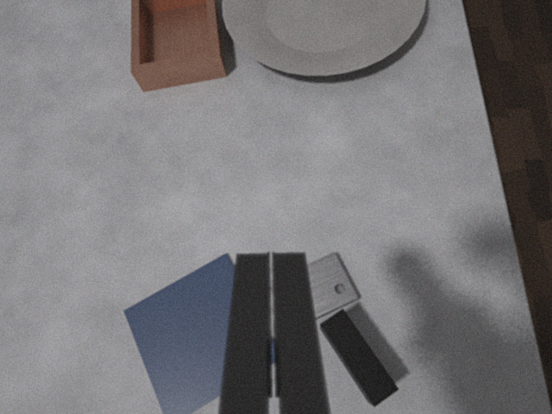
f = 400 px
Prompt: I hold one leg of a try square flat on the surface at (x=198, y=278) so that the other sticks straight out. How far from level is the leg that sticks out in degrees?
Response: 90

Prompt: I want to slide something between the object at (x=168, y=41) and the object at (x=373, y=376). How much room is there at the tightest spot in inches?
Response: 10.8

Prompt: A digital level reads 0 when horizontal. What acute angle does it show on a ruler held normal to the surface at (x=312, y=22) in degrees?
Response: 90

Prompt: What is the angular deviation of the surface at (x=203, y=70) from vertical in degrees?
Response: 0

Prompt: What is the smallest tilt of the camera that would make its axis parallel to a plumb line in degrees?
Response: 23

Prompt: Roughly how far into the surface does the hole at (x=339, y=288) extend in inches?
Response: 0.3

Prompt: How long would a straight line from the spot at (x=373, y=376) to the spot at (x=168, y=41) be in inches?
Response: 15.7

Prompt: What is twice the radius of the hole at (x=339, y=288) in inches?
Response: 0.3

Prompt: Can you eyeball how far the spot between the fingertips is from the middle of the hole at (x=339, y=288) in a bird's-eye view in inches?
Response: 1.9

